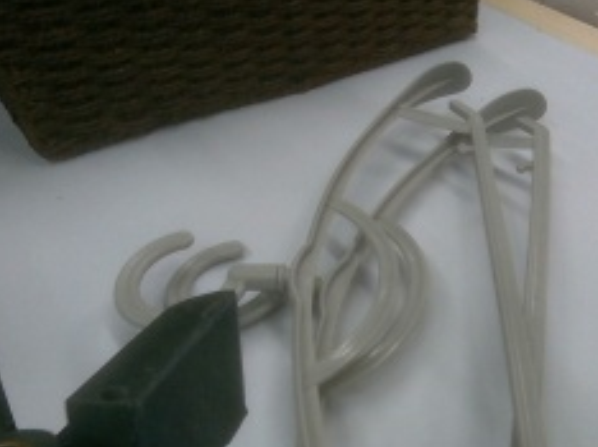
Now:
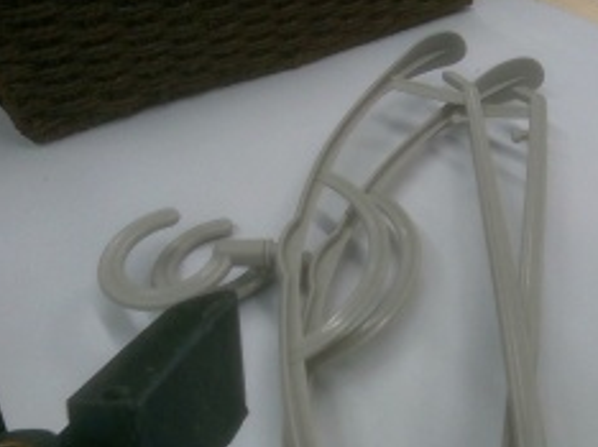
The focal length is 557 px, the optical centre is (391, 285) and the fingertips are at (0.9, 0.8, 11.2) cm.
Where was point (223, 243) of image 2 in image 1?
[237, 268]
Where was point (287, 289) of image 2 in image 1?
[300, 314]
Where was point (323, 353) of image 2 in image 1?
[335, 378]
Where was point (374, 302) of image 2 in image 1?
[384, 328]
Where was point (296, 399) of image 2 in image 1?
[310, 423]
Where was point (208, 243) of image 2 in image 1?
[220, 266]
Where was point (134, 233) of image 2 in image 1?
[148, 255]
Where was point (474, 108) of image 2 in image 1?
[479, 137]
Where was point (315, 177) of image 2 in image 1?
[326, 203]
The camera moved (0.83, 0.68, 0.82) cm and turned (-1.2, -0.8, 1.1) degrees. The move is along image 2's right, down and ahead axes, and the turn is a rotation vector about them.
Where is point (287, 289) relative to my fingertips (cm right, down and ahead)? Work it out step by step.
In image 1: (300, 314)
Lens distortion: small
Corrected for the turn = (300, 314) rotated by (1.2, 0.8, -1.1) degrees = (309, 304)
Parallax in x = 309 - 287 = 22 px
Pixels from centre = 309 - 391 = -82 px
Depth = (focal length * move right - pixels from centre * move ahead) / parallax = (557 * 0.83 - (-82) * 0.82) / 22 = (462.31 - (-67.24)) / 22 = 529.55 / 22 = 24.1 cm
Right of the camera = (x - centre x) * depth / focal length = (287 - 391) * 24.1 / 557 = -4.5 cm
Down from the camera = (y - centre y) * depth / focal length = (289 - 285) * 24.1 / 557 = 0.2 cm
From the fingertips = (right, down, depth) - fingertips = (-4.5, 0.2, 24.1) - (0.9, 0.8, 11.2) = (-5.4, -0.6, 12.9) cm
If I closed now, would that point be between the fingertips? no
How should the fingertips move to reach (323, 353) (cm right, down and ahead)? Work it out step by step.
In image 1: (335, 378)
Lens distortion: small
Corrected for the turn = (335, 378) rotated by (1.2, 0.8, -1.1) degrees = (345, 367)
Parallax in x = 345 - 323 = 22 px
Pixels from centre = 345 - 391 = -46 px
Depth = (focal length * move right - pixels from centre * move ahead) / parallax = (557 * 0.83 - (-46) * 0.82) / 22 = (462.31 - (-37.72)) / 22 = 500.03 / 22 = 22.7 cm
Right of the camera = (x - centre x) * depth / focal length = (323 - 391) * 22.7 / 557 = -2.8 cm
Down from the camera = (y - centre y) * depth / focal length = (353 - 285) * 22.7 / 557 = 2.8 cm
From the fingertips = (right, down, depth) - fingertips = (-2.8, 2.8, 22.7) - (0.9, 0.8, 11.2) = (-3.7, 2.0, 11.5) cm
If I closed now, would that point be between the fingertips? no
